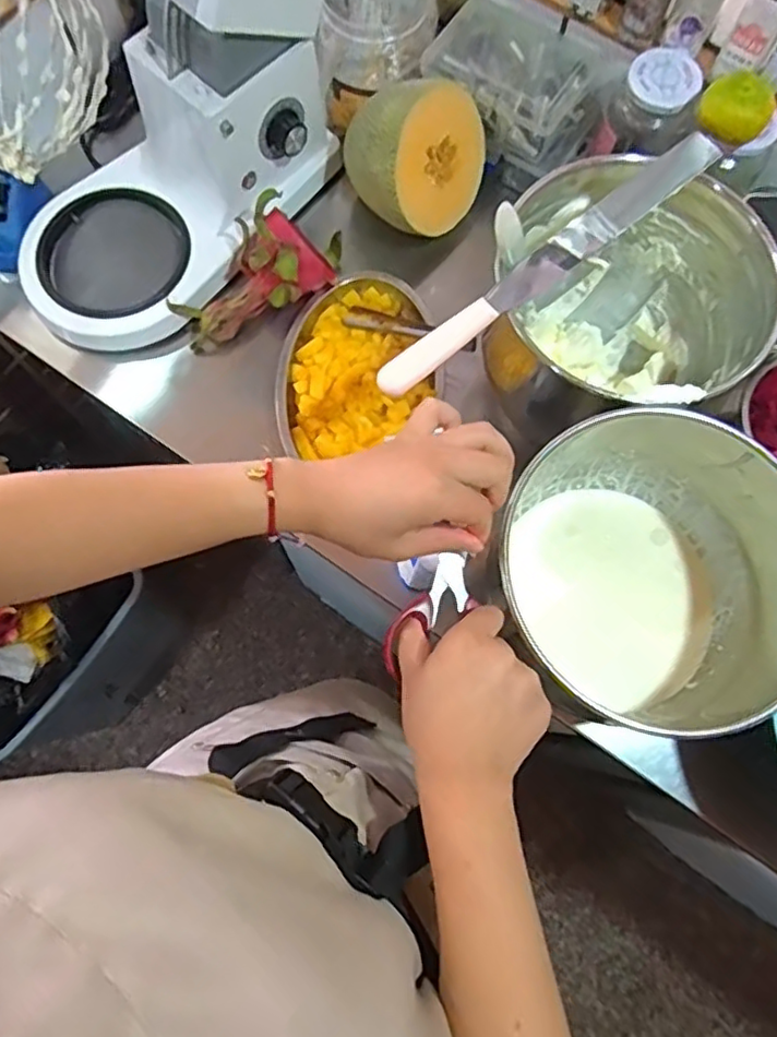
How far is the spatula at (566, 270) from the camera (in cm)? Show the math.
Edge pixels: (388, 396), (714, 144)
Physical span ≈ 33.4 cm
Span in pixels = √((714 − 388)² + (396 − 144)²) = 412 px
Focal length ≈ 680 px
Depth = focal length × physical span ÷ span in pixels = 680 × 33.4 ÷ 412 = 55.1 cm
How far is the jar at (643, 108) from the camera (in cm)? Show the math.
Edge pixels: (583, 155), (696, 61)
Physical span ≈ 15.4 cm
Span in pixels = √((696 − 583)² + (155 − 61)²) = 147 px
Depth = focal length × physical span ÷ span in pixels = 680 × 15.4 ÷ 147 = 71.2 cm
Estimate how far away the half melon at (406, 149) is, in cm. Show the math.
Edge pixels: (422, 78), (422, 237)
Physical span ≈ 17.4 cm
Span in pixels = 237 − 78 = 159 px
Depth = focal length × physical span ÷ span in pixels = 680 × 17.4 ÷ 159 = 74.4 cm
